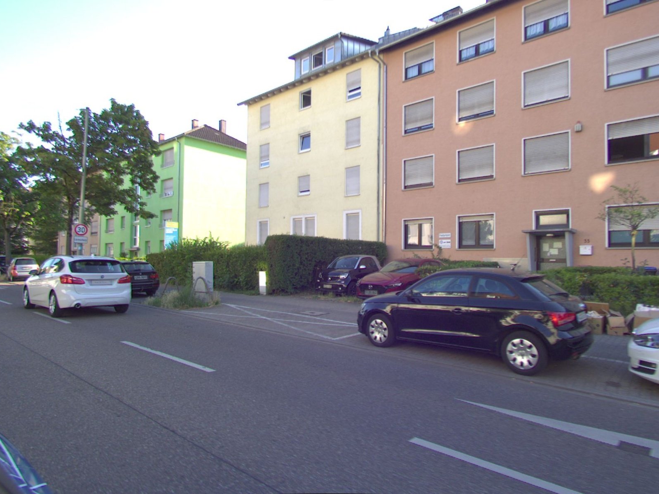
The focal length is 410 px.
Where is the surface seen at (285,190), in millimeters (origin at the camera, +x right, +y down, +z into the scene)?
(-2880, -3585, 26899)

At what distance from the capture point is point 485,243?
1828cm

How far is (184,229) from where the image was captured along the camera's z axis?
3543 cm

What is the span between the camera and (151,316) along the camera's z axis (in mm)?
10828

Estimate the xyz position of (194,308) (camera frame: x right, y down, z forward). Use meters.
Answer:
(-4.09, 1.82, 12.46)

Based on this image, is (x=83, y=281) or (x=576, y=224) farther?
(x=576, y=224)

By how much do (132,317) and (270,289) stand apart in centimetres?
594

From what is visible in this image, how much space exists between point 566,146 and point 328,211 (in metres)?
12.6

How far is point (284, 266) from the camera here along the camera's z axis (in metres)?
15.5

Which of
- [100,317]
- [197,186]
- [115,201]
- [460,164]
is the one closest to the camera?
[100,317]

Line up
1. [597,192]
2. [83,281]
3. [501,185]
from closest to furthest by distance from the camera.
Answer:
[83,281], [597,192], [501,185]

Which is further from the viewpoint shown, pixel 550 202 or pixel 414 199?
pixel 414 199

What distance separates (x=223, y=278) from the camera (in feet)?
60.0

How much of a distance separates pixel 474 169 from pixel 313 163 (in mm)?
10179

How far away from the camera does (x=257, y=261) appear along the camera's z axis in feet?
53.8

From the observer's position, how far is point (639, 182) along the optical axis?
1439 centimetres

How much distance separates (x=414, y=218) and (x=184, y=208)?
22.7 metres

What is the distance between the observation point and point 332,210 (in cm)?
2401

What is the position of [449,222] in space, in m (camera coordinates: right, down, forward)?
(5.60, -1.10, 19.10)

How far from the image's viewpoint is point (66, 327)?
891 centimetres

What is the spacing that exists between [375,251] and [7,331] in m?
14.8

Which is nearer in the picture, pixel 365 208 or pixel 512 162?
pixel 512 162

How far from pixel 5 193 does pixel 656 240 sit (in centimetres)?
3978
